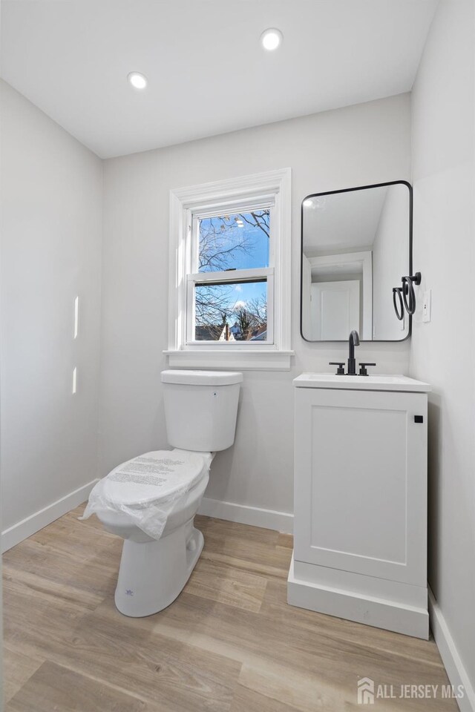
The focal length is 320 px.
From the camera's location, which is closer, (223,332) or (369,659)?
(369,659)

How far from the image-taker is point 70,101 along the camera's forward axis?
1.71 meters

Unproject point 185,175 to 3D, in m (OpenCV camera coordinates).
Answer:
(-0.33, -1.12, 1.99)

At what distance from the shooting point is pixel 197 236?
2117 millimetres

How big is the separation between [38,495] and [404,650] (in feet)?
5.96

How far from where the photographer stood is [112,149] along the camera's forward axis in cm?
209

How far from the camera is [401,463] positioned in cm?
117

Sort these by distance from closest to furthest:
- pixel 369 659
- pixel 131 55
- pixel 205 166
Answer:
1. pixel 369 659
2. pixel 131 55
3. pixel 205 166

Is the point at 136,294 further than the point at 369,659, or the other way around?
the point at 136,294

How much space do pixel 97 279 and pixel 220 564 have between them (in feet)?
6.09

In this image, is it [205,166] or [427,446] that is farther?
[205,166]

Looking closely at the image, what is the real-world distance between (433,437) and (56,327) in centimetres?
198

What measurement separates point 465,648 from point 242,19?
7.61ft

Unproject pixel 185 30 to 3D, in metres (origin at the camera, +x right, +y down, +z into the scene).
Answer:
(-0.22, -1.36, 1.34)

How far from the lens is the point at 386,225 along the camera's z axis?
1.65 m

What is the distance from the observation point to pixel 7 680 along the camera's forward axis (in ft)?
3.22

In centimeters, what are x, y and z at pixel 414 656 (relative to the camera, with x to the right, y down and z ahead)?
(59, 100, 107)

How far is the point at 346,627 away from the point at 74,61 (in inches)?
105

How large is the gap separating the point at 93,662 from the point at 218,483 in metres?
0.98

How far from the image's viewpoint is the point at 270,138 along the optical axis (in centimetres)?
182

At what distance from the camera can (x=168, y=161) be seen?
203 cm

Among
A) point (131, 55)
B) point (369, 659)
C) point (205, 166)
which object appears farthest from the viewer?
point (205, 166)

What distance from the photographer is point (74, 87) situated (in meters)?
1.63
